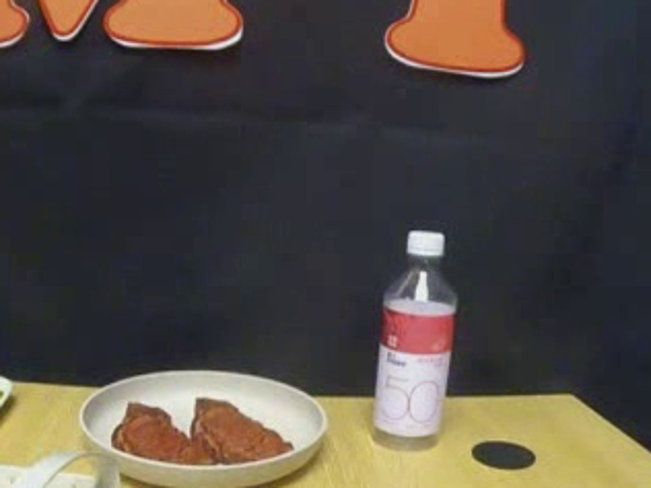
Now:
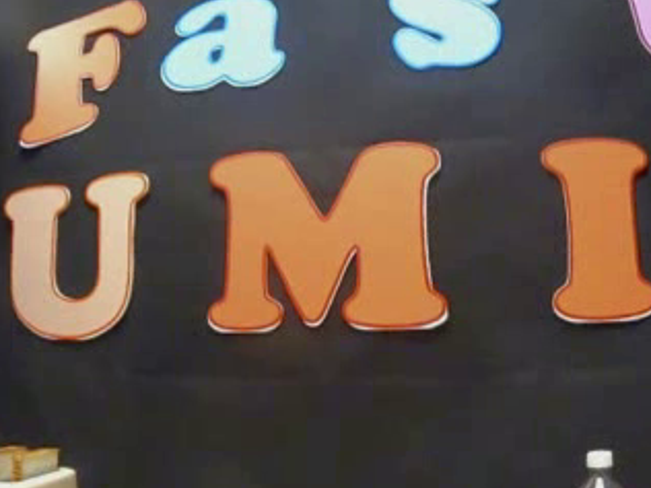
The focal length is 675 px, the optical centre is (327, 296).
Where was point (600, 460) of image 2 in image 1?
[425, 245]
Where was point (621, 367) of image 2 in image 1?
[464, 135]
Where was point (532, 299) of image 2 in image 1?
[358, 30]
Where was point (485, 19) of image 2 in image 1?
out of view
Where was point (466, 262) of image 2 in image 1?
out of view
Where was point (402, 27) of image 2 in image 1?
out of view
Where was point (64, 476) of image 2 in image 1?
out of view
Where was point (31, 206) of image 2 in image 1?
out of view
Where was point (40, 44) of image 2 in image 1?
out of view
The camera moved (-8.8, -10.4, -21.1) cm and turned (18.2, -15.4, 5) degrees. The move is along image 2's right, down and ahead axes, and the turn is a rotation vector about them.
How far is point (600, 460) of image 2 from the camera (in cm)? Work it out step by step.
Match in image 1: (425, 245)
Lens distortion: too large to triangulate
Depth by eye: about 66.4 cm
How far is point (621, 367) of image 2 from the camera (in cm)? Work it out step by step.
Match in image 1: (464, 135)
Lens distortion: too large to triangulate
Depth by eye: about 83.7 cm
